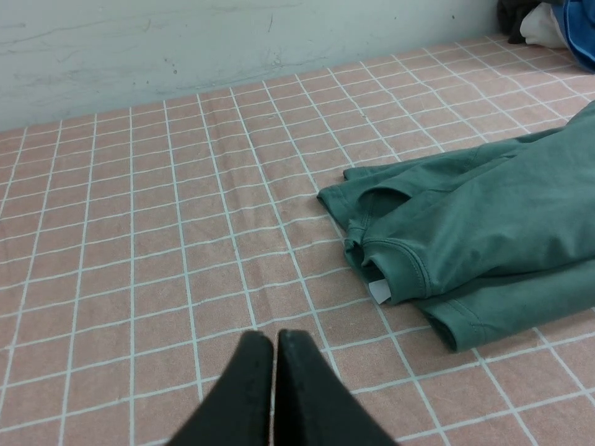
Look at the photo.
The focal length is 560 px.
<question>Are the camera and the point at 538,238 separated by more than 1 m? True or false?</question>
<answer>False.</answer>
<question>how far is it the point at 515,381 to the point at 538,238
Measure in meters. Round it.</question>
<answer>0.11 m.</answer>
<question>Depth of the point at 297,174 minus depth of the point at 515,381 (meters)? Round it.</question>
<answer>0.23 m.</answer>
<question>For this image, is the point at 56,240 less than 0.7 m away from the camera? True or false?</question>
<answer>True.</answer>
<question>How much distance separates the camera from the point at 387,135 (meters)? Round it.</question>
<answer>0.65 m.</answer>
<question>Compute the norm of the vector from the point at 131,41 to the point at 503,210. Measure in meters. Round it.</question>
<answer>0.55 m.</answer>
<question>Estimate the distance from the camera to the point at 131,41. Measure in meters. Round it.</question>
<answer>0.76 m.</answer>
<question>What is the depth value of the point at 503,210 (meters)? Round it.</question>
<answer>0.45 m.</answer>
